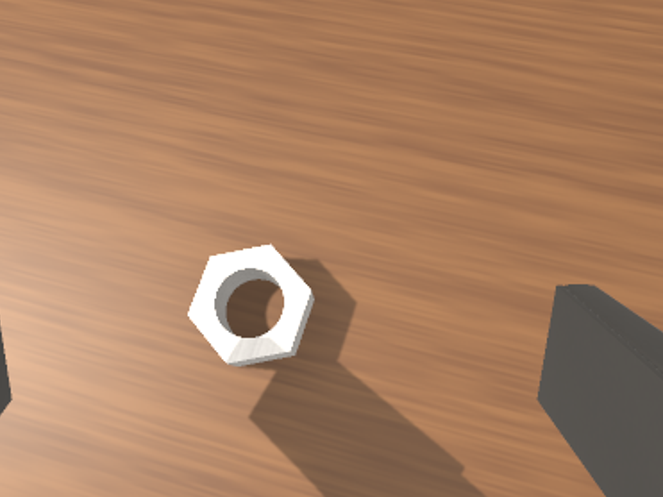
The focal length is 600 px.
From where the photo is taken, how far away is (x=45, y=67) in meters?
0.172

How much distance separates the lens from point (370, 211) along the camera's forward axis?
0.158m

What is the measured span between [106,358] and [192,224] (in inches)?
1.62

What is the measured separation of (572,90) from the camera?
165mm

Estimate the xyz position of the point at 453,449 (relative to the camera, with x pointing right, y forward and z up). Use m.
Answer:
(0.028, 0.144, -0.047)

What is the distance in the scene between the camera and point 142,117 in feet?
0.547

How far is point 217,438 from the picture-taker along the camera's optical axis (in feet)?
0.476

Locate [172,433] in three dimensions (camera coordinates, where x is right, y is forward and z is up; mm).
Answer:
(-39, 146, -45)

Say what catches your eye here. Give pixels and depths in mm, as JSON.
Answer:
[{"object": "nut", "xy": [220, 292], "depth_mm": 144}]

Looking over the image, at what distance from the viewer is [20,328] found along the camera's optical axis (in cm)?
15.3

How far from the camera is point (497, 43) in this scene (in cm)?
16.9

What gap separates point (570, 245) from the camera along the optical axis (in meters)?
0.155

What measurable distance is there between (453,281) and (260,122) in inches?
2.65
